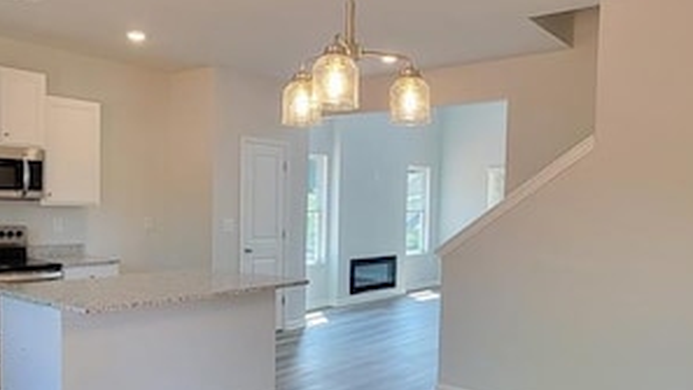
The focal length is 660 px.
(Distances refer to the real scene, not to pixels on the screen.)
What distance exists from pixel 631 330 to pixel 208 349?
2.43 m

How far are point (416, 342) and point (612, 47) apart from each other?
339 centimetres

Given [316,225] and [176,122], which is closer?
[176,122]

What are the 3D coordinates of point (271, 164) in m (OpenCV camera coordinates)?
(-0.75, -0.29, 6.47)

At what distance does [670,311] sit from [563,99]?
2.06 m

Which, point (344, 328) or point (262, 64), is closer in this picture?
point (262, 64)

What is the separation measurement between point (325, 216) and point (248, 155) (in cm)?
239

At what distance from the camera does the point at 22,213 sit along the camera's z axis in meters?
5.04

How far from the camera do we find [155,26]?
4.55m

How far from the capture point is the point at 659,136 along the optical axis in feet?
12.2

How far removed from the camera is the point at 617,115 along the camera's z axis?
12.7ft

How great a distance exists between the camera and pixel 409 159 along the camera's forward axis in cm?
982

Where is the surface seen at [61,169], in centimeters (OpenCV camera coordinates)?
(-222, -20, 501)

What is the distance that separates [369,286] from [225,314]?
5.24 m

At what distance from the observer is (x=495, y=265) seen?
4.31m

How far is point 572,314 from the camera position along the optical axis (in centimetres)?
399

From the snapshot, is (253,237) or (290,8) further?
(253,237)

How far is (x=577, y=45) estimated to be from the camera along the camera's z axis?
16.7 ft

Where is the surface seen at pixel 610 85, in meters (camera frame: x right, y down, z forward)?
(1.51, -0.62, 3.89)

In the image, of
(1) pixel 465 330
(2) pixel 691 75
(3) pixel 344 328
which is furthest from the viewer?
(3) pixel 344 328

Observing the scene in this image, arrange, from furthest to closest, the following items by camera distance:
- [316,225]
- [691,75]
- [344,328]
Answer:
[316,225], [344,328], [691,75]

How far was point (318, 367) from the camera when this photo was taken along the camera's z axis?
5.18m

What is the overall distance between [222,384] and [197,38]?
8.33 feet
